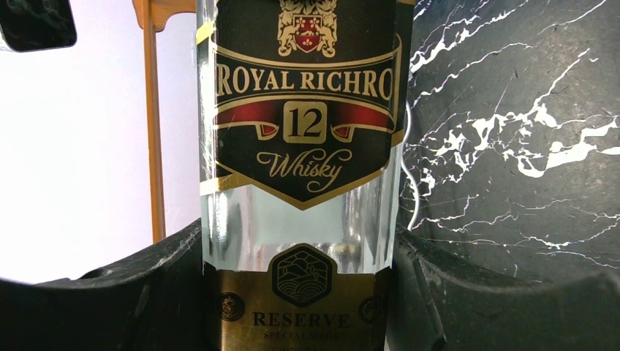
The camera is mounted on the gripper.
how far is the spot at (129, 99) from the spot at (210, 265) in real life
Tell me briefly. 66.8 cm
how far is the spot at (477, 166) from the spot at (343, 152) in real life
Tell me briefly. 24.2 cm
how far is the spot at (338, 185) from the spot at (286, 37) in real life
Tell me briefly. 4.3 cm
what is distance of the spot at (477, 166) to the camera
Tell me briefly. The depth is 28.3 cm.
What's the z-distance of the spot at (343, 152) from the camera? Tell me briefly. Its depth is about 8.9 cm.
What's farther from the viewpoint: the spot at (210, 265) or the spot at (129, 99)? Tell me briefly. That would be the spot at (129, 99).
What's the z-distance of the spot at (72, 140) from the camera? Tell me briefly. It's about 60.9 cm away.
